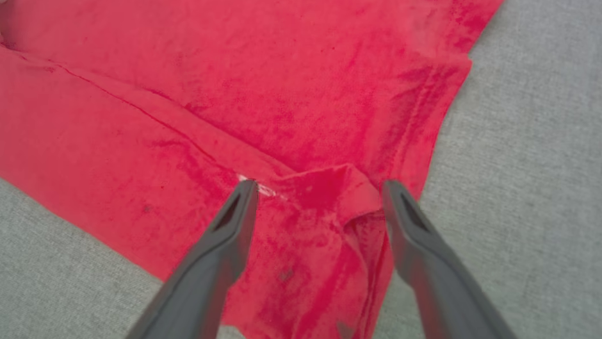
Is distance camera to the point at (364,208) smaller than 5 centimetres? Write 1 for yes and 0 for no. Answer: 0
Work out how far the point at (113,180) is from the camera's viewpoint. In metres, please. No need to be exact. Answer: Maybe 0.17 metres.
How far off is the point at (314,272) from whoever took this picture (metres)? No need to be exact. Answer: It's about 0.14 metres away.
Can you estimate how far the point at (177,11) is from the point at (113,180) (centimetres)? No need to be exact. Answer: ~12 centimetres
